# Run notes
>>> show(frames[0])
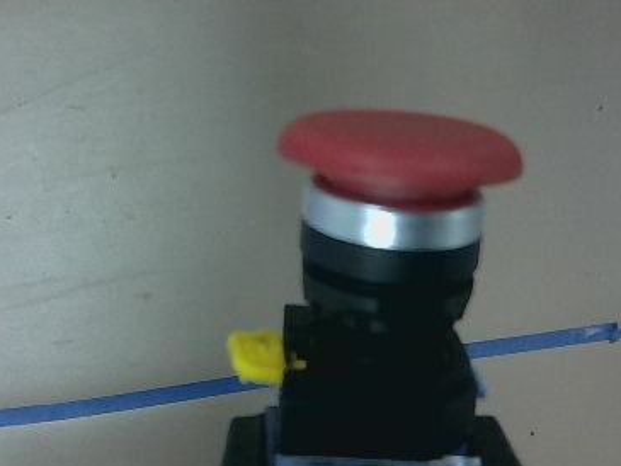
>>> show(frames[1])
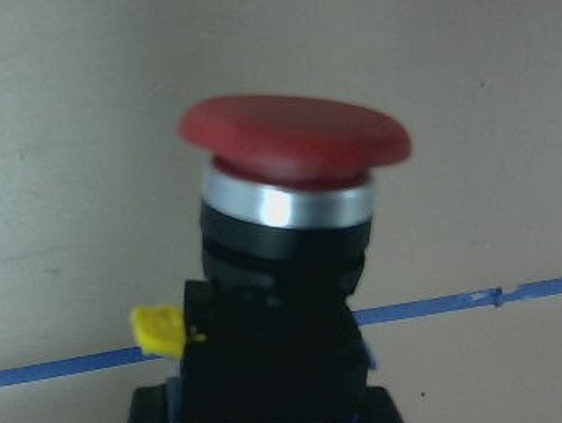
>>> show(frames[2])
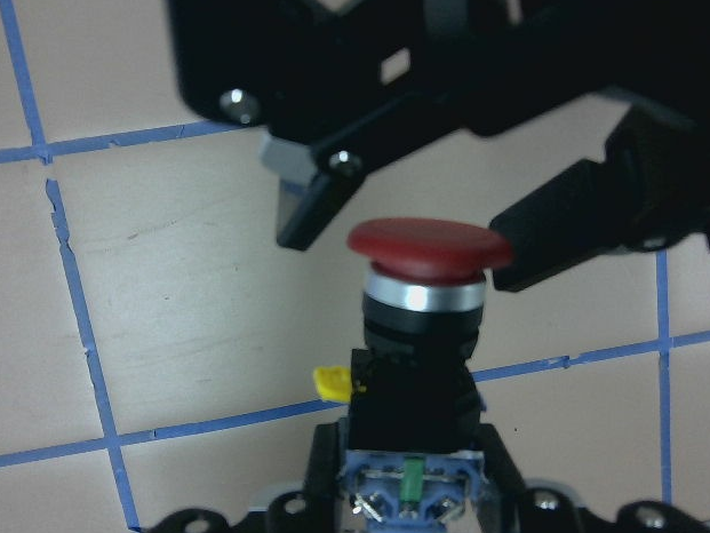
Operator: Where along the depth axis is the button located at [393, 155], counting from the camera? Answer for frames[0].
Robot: 13.4 centimeters.
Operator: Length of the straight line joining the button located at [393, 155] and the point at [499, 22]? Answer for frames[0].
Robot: 31.4 centimeters.
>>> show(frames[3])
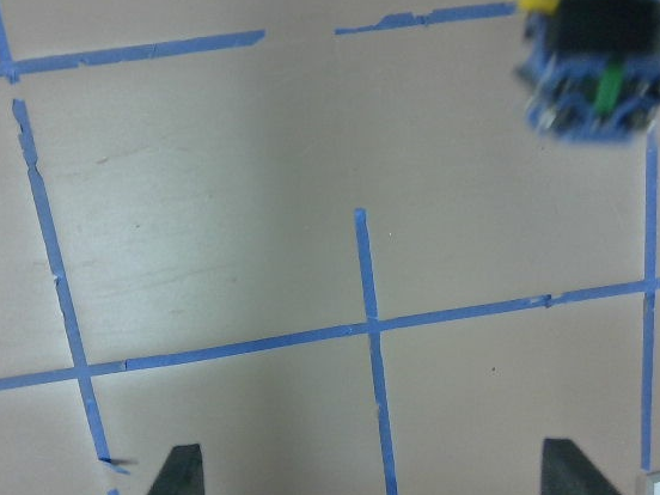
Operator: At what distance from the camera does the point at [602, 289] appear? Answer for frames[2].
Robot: 45.3 centimeters.
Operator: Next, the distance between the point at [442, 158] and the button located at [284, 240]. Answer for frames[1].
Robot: 33.5 centimeters.
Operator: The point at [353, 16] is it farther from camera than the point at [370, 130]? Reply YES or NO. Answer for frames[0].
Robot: YES.
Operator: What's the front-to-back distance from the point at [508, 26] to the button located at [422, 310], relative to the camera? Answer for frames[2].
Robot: 5.2 centimeters.
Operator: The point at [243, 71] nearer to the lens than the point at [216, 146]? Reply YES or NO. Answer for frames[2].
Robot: YES.
